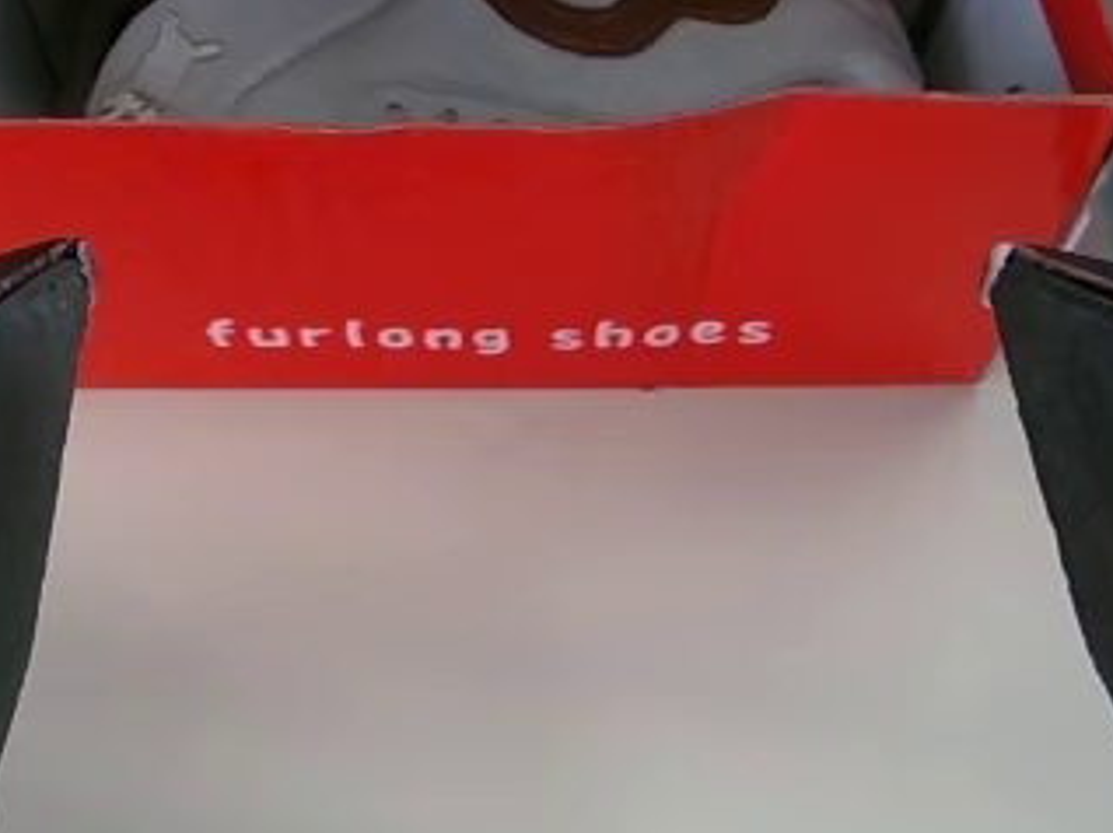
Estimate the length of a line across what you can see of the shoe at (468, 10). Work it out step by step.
Physical span ≈ 13.7 cm
Endpoints: (138, 10), (890, 10)
Span in pixels = 890 - 138 = 752 px
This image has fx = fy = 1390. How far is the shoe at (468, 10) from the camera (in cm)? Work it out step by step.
Distance from the camera = focal length * physical span / span in pixels = 1390 * 13.7 / 752 = 25.3 cm
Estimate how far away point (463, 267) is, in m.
0.219
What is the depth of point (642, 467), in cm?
22.5
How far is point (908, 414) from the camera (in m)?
0.225
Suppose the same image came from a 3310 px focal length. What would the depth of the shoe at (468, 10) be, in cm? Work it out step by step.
Distance from the camera = focal length * physical span / span in pixels = 3310 * 13.7 / 752 = 60.3 cm
